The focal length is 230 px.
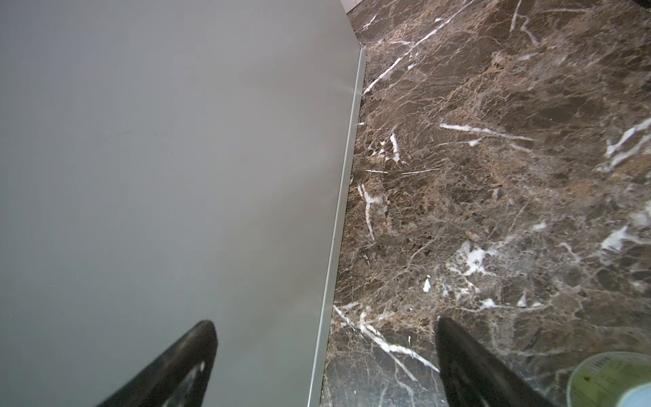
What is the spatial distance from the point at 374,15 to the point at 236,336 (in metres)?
0.466

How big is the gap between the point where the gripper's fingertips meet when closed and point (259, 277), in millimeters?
93

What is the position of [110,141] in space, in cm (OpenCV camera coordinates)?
(-9.5, -2.5, 10.1)

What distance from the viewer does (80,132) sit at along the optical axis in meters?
0.093

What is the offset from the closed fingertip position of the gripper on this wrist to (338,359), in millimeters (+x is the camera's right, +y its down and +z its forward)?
(15, 105, 145)

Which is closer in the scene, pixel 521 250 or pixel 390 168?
pixel 521 250

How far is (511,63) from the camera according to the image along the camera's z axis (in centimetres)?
24.4

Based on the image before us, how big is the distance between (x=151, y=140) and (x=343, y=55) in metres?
0.263

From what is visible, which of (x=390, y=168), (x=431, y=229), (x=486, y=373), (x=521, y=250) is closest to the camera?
(x=486, y=373)

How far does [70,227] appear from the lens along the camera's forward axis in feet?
0.296

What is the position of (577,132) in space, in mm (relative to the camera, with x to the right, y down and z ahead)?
(219, -57, 197)

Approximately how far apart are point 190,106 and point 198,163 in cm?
3.1

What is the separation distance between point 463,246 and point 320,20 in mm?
267

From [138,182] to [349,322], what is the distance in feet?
0.725

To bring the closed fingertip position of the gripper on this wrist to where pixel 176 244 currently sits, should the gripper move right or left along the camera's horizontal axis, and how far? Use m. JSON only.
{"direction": "left", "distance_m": 0.080}

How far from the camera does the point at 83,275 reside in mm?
93

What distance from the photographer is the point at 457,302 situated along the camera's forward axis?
203 millimetres

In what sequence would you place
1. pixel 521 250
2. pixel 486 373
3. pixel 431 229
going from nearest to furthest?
pixel 486 373 → pixel 521 250 → pixel 431 229

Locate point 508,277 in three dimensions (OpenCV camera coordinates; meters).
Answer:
(0.153, 0.059, 0.191)

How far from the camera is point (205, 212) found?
0.138 metres

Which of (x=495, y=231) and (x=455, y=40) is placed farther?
(x=455, y=40)

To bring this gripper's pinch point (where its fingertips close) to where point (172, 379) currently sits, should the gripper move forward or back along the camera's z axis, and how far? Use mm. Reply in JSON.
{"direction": "back", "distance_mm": 25}

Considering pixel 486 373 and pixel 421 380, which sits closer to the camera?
pixel 486 373

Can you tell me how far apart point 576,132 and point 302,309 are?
286 mm

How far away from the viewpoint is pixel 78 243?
0.303 feet

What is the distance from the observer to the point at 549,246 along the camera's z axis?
184 mm

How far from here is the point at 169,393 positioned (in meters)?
0.069
